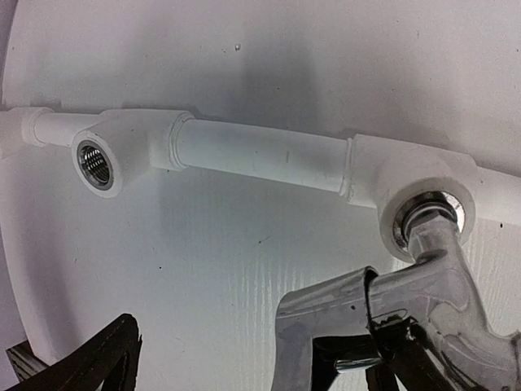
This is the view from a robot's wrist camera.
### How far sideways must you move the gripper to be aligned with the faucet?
Probably 0.048 metres right.

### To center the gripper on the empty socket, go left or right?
My answer: left.

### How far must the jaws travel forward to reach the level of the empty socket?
Roughly 0.055 metres.

